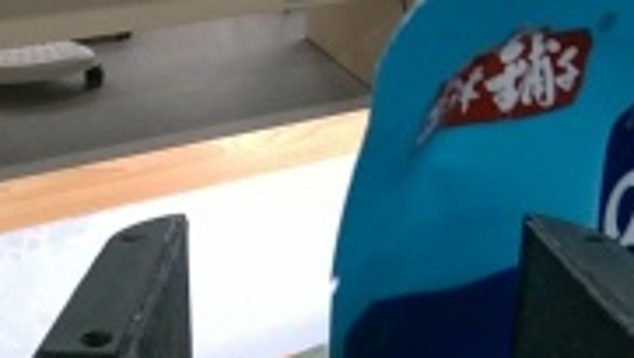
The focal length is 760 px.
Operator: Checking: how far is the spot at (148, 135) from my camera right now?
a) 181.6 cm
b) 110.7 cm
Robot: a)
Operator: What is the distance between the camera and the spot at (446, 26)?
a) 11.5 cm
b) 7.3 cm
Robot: a)
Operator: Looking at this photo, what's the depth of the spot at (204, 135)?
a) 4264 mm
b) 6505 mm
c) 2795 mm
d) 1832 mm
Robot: d)
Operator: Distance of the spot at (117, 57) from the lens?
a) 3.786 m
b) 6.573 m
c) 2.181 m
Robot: c)
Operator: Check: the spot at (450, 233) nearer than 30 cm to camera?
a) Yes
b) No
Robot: a)
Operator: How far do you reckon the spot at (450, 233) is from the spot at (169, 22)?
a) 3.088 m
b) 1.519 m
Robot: b)
